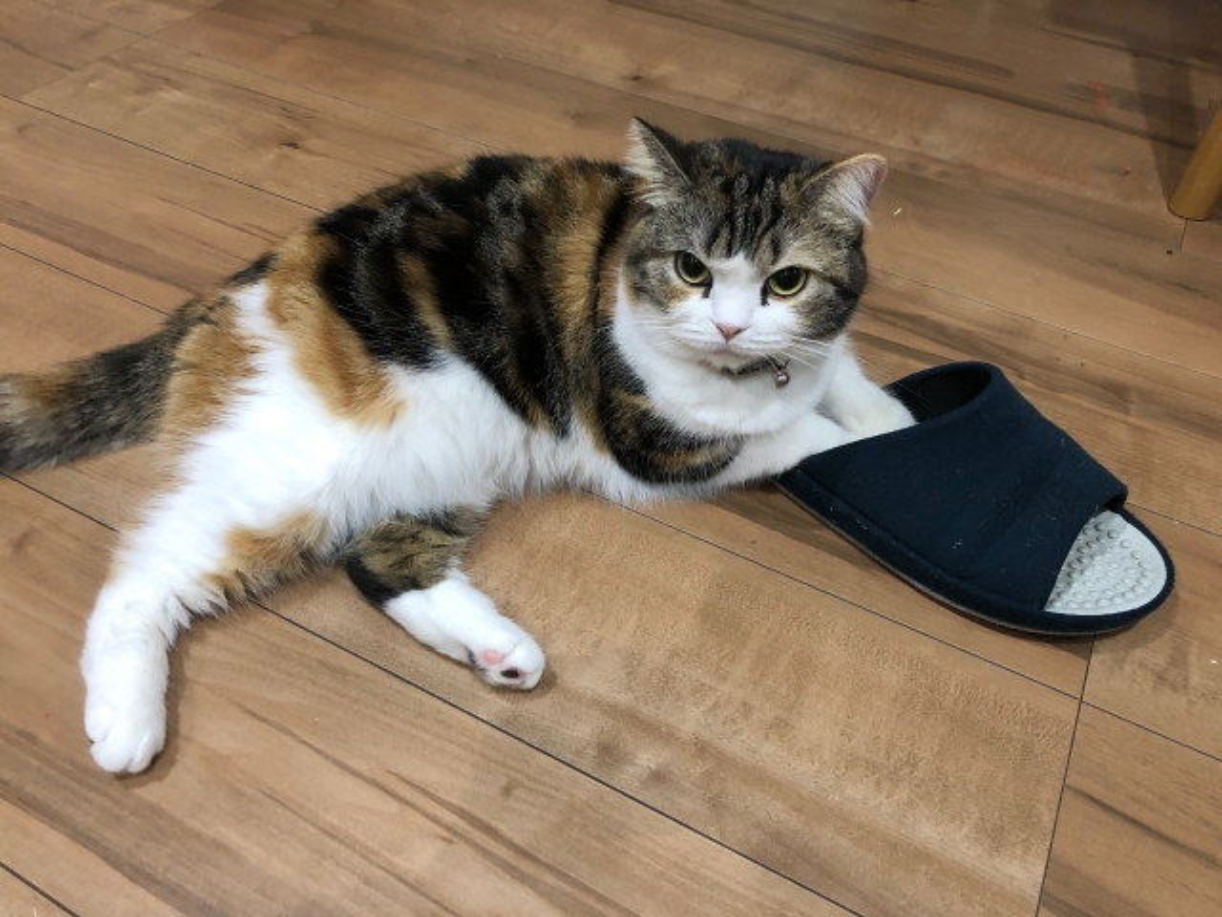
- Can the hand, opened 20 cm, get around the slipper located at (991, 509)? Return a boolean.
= true
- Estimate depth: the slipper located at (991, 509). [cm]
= 67.9
